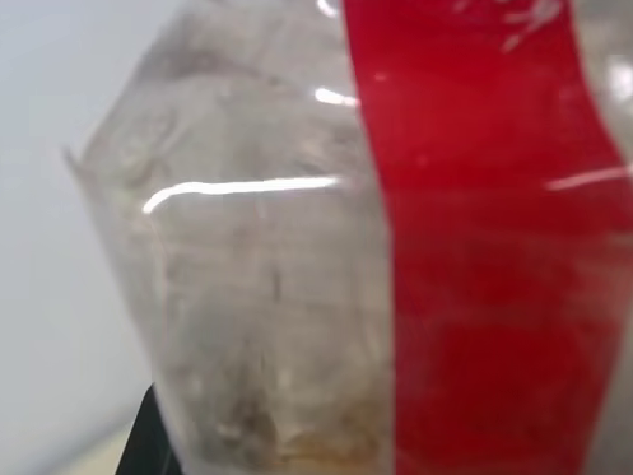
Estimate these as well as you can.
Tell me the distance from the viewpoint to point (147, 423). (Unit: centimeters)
8.0 centimeters
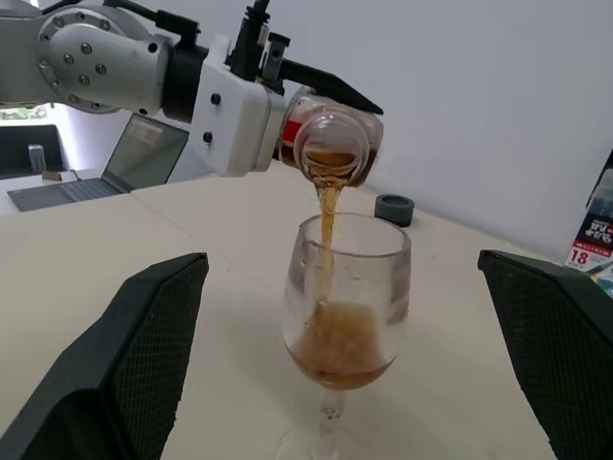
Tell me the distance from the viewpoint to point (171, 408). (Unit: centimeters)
7.7 centimeters
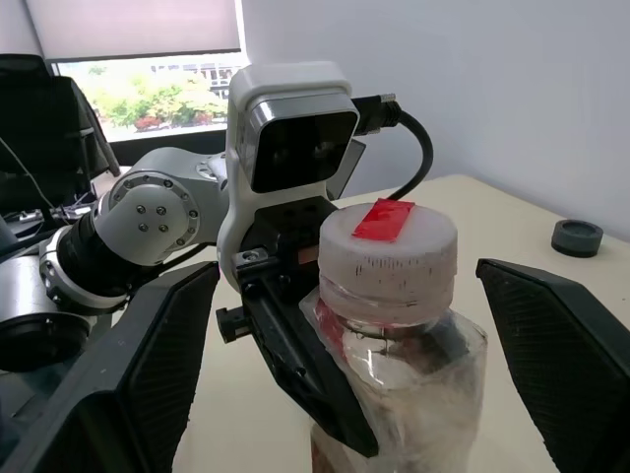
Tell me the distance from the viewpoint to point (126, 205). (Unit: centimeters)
22.4 centimeters
